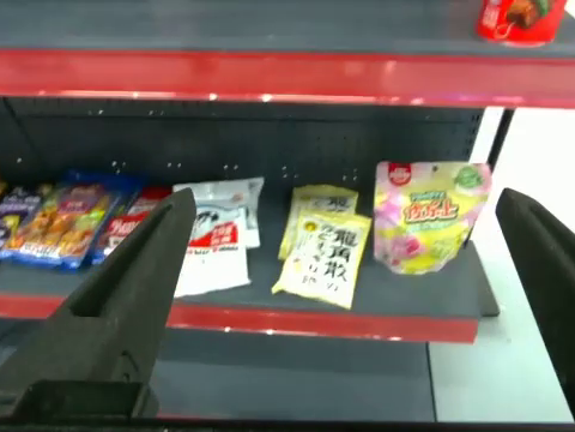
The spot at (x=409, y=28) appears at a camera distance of 0.358 m.
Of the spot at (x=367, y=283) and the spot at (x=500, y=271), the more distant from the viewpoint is the spot at (x=500, y=271).
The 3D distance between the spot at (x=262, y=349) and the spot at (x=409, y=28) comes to 0.847 m.
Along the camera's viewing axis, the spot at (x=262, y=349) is 1.009 m out.
